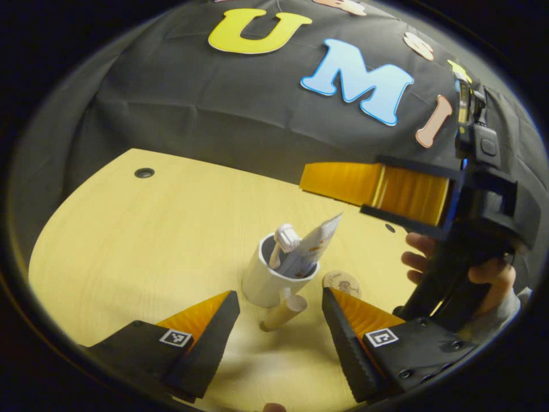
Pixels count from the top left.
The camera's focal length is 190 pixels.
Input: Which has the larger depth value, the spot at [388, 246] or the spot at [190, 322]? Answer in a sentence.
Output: The spot at [388, 246] is farther.
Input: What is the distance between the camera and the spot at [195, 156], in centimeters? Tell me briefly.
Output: About 54.8 centimetres.
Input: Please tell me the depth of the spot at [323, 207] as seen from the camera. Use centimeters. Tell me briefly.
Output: About 58.8 centimetres.
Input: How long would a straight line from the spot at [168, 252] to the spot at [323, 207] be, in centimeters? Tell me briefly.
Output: Around 48.0 centimetres.
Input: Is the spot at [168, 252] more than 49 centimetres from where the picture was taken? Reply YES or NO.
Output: NO
